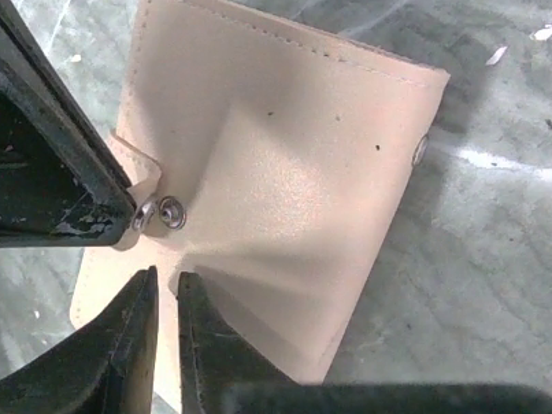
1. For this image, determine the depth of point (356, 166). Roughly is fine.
Approximately 122 millimetres.
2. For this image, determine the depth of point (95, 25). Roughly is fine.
Approximately 185 millimetres.
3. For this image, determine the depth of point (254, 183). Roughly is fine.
Approximately 134 millimetres.
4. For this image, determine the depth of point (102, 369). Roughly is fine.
Approximately 81 millimetres.
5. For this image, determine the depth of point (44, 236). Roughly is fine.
Approximately 123 millimetres.
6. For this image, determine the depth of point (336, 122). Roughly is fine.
Approximately 122 millimetres.
